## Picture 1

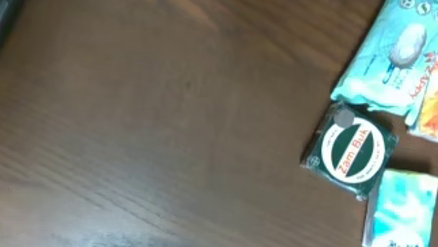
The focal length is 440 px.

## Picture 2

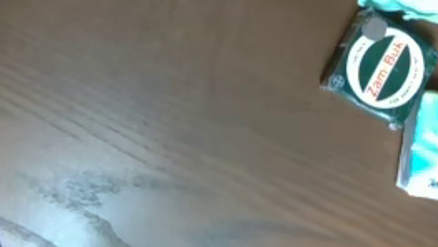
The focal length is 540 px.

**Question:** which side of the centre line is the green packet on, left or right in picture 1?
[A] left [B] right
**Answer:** B

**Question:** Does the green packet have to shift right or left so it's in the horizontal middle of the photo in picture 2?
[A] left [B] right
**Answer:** A

